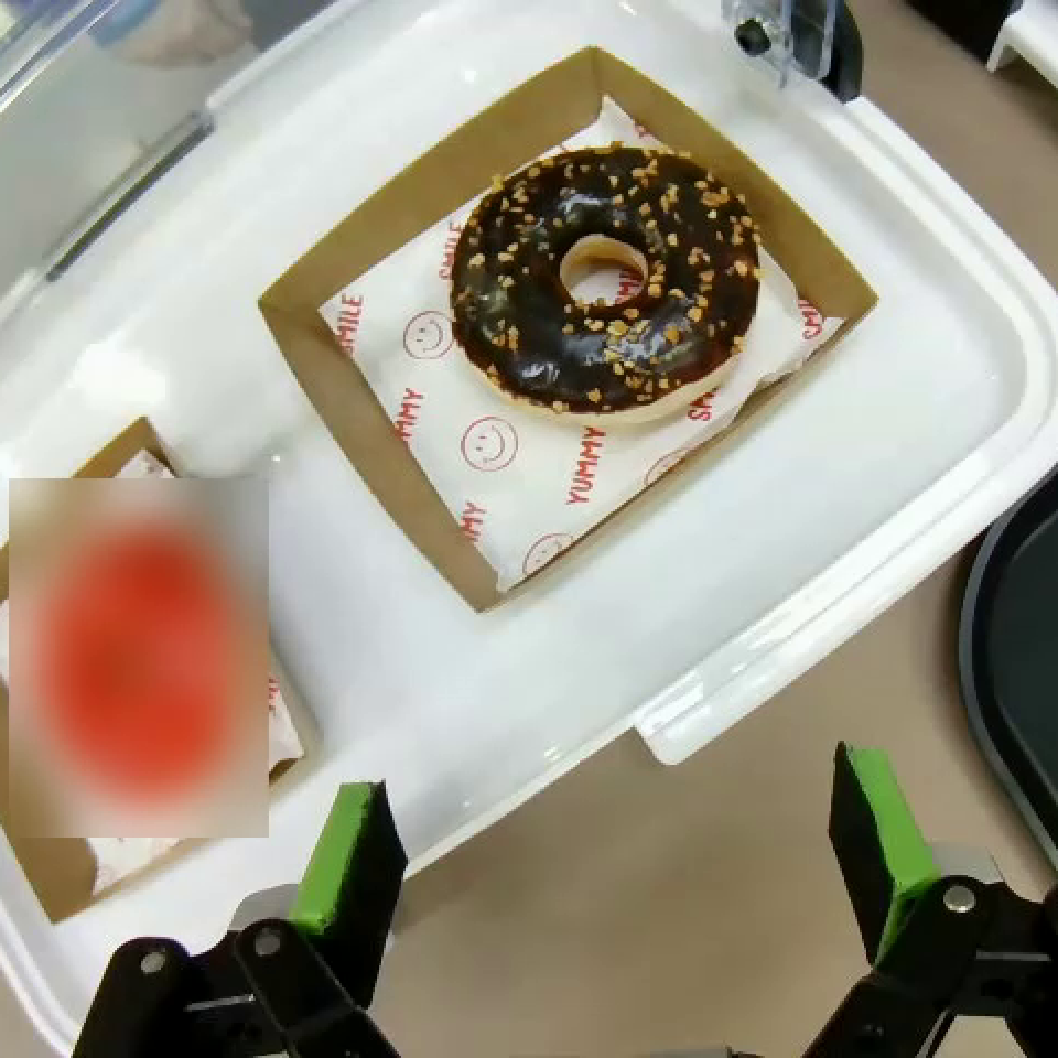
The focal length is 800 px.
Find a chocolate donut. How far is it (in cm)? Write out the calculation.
Pixel: (640, 208)
Edge pixels: (452, 283), (757, 283)
Size in the image = 757 − 452 = 305 px
Actual size ≈ 8.8 cm
Depth = focal length × actual size ÷ size in the image = 800 × 8.8 ÷ 305 = 23.1 cm
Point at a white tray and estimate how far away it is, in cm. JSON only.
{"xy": [937, 413], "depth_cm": 22.1}
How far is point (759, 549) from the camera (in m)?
0.23
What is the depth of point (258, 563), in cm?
24.3
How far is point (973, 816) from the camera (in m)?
0.21
